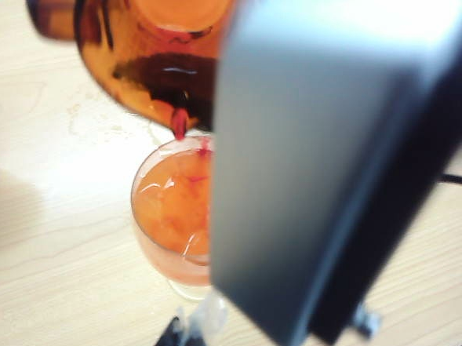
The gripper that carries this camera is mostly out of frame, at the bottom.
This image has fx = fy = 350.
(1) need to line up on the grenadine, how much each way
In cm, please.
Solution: left: 0.5; up: 3.8
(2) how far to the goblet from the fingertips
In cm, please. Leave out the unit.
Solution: 9.6
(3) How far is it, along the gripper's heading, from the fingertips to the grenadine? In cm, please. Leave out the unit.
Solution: 5.8
